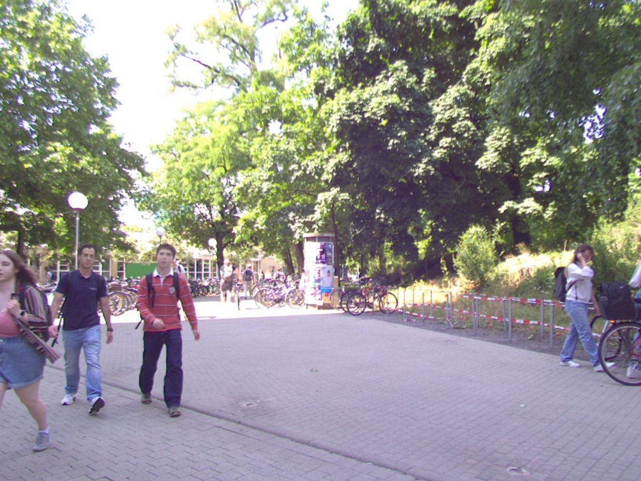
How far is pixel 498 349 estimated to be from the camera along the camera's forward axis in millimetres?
8601

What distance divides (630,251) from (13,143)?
81.4 feet

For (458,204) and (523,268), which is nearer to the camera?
(523,268)

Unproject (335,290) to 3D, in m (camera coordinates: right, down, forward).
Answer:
(0.58, 1.77, 18.85)

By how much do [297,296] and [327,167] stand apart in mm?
5065

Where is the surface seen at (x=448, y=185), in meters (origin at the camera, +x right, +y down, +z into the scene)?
(4.54, -1.90, 18.19)

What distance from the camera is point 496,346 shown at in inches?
347

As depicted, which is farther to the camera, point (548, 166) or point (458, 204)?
point (458, 204)

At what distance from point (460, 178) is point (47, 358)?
15088 millimetres

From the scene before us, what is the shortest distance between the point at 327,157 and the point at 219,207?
96.3 ft

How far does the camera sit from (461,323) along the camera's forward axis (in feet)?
40.3

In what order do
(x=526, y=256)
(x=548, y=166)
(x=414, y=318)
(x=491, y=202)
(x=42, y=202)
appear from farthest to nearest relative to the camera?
(x=42, y=202), (x=491, y=202), (x=526, y=256), (x=548, y=166), (x=414, y=318)

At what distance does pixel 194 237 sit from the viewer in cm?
5093

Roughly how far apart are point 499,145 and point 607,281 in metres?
10.9

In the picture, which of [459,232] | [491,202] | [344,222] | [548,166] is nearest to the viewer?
[548,166]

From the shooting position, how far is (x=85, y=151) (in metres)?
23.7

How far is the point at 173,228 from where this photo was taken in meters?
50.2

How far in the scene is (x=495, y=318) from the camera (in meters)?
11.1

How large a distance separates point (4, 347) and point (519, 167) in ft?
49.7

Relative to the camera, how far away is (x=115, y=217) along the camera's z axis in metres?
45.4

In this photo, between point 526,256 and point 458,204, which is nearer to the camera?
point 526,256

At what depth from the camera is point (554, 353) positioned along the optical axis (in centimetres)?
813

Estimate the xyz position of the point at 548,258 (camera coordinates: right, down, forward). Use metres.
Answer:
(6.87, 0.54, 15.31)
